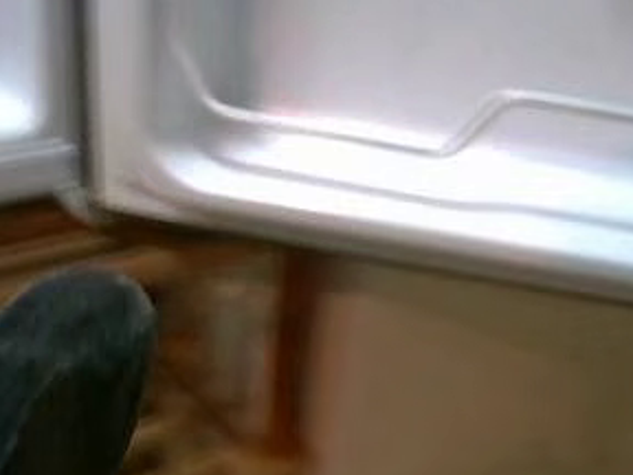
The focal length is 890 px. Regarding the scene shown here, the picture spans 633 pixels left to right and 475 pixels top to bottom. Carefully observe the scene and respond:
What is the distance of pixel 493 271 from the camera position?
0.305 meters

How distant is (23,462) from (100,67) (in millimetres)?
304

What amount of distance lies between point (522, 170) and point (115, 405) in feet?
0.853

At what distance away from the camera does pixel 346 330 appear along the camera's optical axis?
0.488m

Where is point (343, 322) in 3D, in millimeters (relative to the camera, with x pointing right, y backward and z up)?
(16, -486, -46)

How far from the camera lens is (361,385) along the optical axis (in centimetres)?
50.2

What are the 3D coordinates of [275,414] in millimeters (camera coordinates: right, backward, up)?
(-24, -537, -106)

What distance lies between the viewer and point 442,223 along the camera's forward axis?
0.309m

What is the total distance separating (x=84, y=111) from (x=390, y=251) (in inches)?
6.27

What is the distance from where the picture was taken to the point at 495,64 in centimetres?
31.8

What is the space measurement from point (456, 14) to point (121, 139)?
0.444 feet

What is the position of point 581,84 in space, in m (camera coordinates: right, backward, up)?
(0.094, -0.311, 0.054)

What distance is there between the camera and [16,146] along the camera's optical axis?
400 mm

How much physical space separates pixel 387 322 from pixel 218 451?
0.152 m

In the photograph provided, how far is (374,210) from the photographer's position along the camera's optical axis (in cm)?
31.9

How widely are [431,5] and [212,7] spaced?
0.264 ft

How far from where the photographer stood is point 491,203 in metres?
0.314

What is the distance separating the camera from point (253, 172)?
341 millimetres
